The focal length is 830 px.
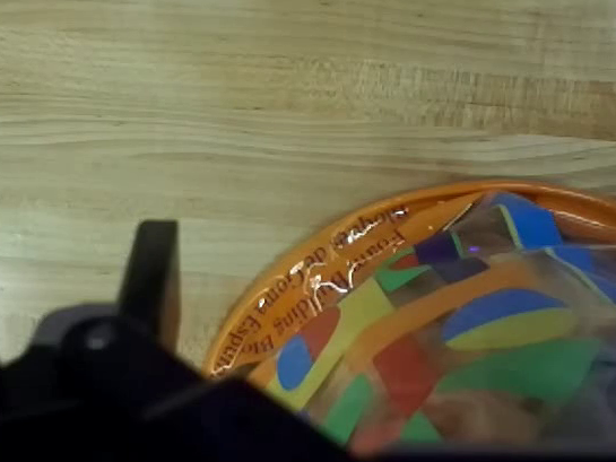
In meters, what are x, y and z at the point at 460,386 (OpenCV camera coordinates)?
(0.037, 0.037, 0.207)

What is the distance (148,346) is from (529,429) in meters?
0.102

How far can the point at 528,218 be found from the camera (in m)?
0.319

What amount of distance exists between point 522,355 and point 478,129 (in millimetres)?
164

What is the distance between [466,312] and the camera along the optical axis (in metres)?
0.239

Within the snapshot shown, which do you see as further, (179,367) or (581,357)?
(581,357)

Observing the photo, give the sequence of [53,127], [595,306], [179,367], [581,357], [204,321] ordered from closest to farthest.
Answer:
1. [179,367]
2. [581,357]
3. [595,306]
4. [53,127]
5. [204,321]

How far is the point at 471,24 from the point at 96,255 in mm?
190

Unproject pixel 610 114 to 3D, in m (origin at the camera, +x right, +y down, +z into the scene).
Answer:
(0.128, -0.050, 0.357)

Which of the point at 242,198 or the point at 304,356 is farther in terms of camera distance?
the point at 242,198

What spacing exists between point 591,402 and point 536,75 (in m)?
0.194

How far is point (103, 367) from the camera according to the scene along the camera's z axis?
4.21 inches

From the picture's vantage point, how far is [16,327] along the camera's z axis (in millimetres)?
379

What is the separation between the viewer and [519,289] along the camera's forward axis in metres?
0.246

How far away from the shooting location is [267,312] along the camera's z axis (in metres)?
0.353

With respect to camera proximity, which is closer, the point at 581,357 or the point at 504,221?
the point at 581,357

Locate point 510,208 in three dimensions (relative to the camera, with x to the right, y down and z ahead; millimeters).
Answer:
(78, -9, 329)

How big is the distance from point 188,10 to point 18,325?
0.166m

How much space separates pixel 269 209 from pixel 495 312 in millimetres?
150

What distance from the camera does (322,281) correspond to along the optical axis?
0.342m

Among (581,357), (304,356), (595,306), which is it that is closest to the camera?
(581,357)

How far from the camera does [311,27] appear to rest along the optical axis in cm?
33.5

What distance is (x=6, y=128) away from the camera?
1.124 ft
